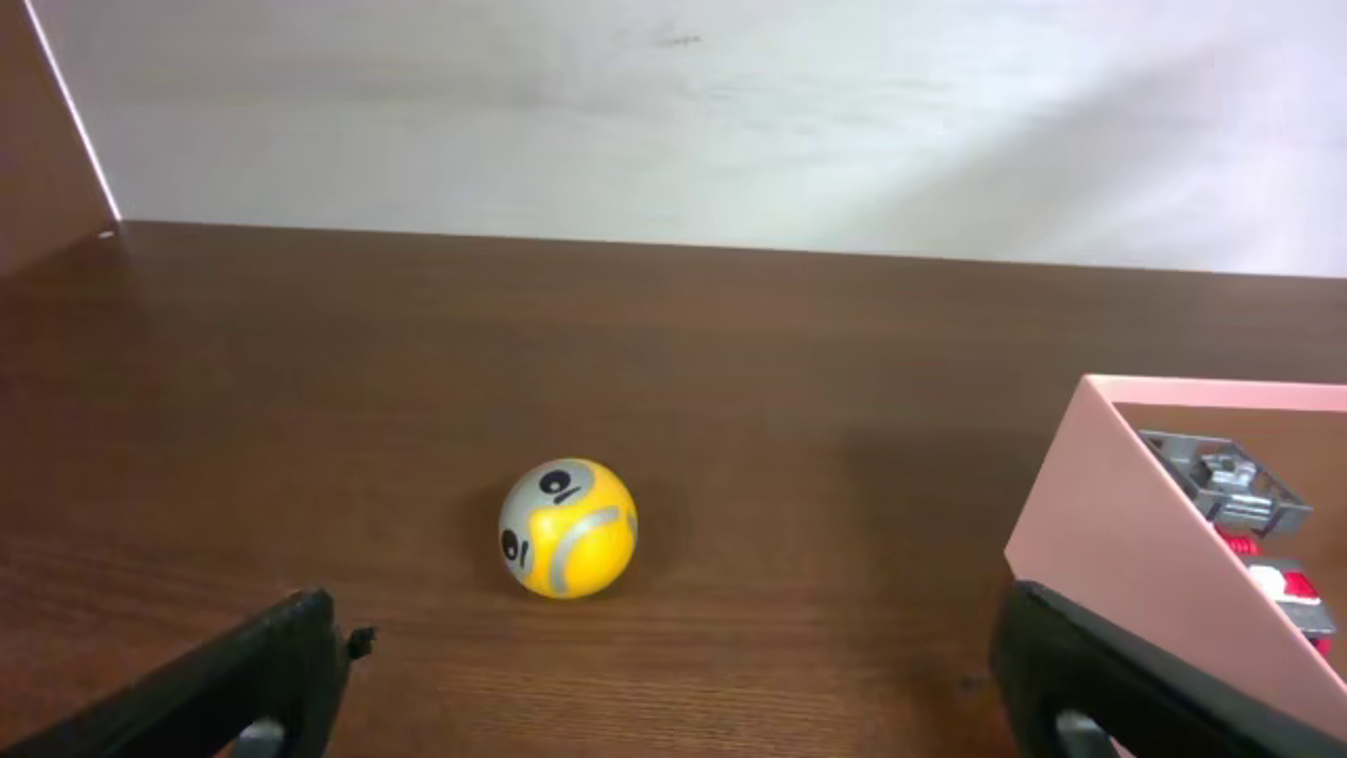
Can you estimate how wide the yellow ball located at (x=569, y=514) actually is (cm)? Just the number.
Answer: 5.7
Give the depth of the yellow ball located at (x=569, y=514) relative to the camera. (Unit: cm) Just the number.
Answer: 27.4
